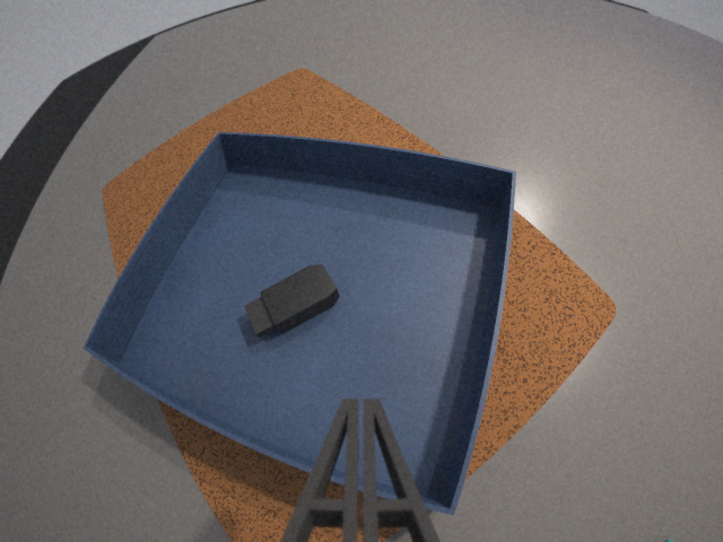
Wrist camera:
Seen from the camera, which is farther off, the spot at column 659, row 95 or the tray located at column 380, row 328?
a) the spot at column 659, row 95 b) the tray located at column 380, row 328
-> a)
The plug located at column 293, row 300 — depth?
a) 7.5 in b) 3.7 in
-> a)
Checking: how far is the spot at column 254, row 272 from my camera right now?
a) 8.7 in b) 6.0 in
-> a)
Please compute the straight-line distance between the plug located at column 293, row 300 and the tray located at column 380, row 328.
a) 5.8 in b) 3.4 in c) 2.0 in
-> c)
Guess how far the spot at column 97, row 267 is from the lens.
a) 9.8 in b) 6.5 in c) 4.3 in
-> a)
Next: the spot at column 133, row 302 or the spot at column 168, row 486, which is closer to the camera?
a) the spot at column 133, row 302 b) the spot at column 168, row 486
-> b)
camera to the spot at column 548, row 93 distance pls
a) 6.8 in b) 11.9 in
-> b)
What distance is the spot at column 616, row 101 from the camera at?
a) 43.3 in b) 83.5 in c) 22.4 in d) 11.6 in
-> d)
